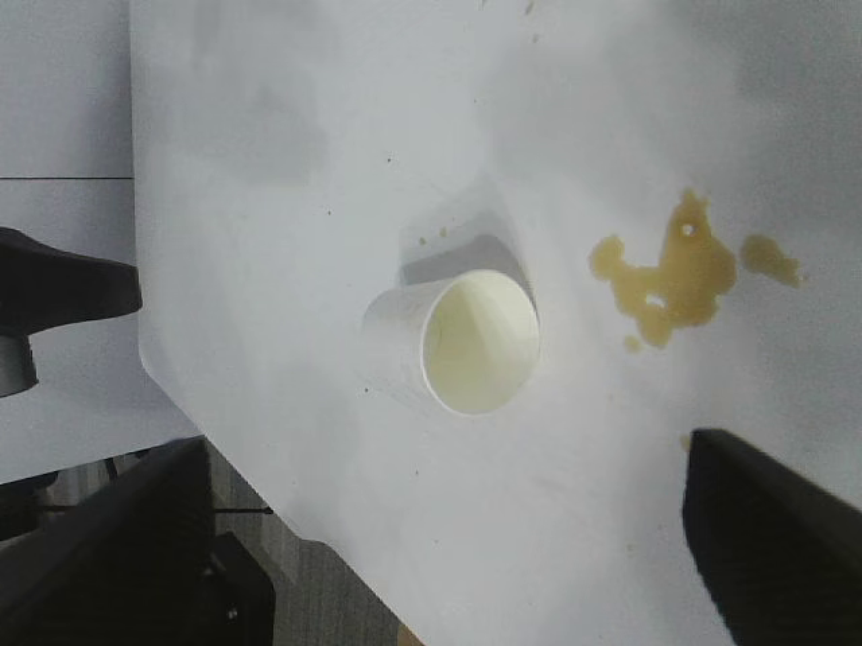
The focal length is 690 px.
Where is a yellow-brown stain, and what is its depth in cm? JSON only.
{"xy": [668, 296], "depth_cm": 29.5}
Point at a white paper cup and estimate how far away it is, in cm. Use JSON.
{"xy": [453, 342], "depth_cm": 40.2}
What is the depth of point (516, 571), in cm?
38.4
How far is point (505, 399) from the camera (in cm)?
37.4
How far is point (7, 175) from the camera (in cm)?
74.5
